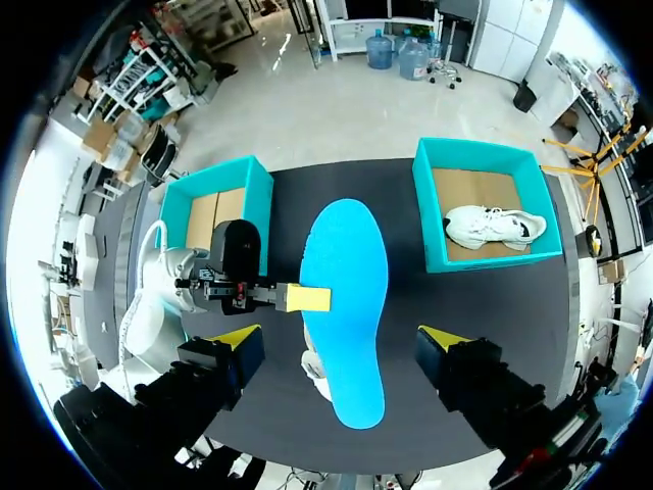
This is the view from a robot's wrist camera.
(1) What's farther from the viewpoint: the spot at [448, 121] or the shoe at [313, 371]?
Solution: spot at [448, 121]
(2) Please report the distance between the lens and the spot at [262, 107]. Use centimeters. Roughly is fine.
Solution: 174
(3) Quick one: the spot at [478, 127] nearer the lens than the spot at [274, 411]? Reply YES or NO.
Solution: NO
(4) Is it the case that the spot at [313, 366] is closer to the camera than the spot at [288, 110]? Reply YES or NO.
Solution: YES
